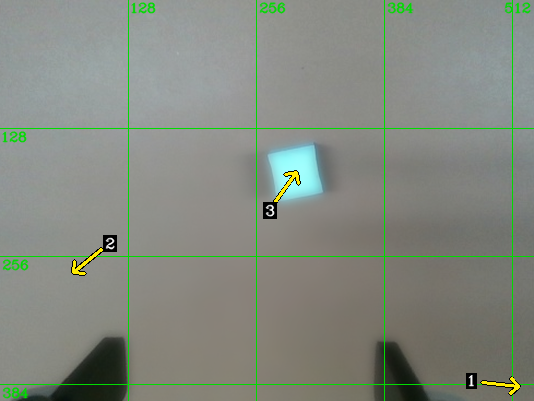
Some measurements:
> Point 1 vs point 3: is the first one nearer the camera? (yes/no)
No
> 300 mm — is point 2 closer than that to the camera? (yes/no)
No
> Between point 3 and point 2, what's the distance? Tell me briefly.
Point 3 and point 2 are 369 mm apart.
